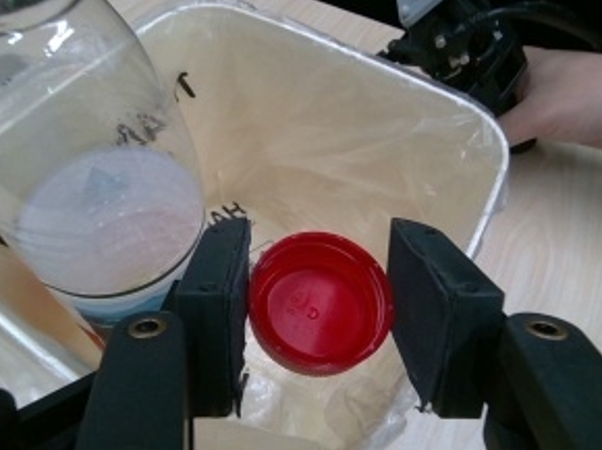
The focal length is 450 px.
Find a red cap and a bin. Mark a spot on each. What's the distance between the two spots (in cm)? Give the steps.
Red cap: at (320, 295), depth ~ 9.2 cm
Bin: at (341, 146), depth ~ 22.2 cm
Offset in the image plane ~ 6.0 cm
Depth offset = 22.2 - 9.2 = 13.0 cm
Straight-line distance = sqrt(offset in the image plane**2 + depth offset**2) = sqrt(6.0**2 + 13.0**2) = 14.3 cm
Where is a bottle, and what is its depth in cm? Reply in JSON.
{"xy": [79, 164], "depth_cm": 10.9}
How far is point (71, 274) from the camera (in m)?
0.13
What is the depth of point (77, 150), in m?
0.11
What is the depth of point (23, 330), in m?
0.12
